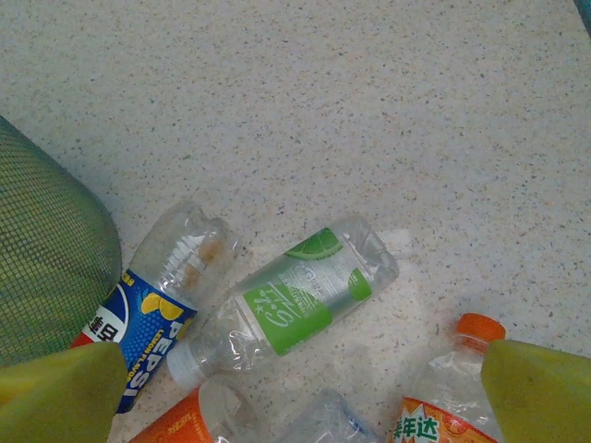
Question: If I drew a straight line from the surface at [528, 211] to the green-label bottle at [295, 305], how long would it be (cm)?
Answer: 21.3

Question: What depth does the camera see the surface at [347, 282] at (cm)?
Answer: 22.7

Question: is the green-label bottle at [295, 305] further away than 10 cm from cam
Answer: Yes.

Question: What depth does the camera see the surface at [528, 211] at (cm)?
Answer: 29.5

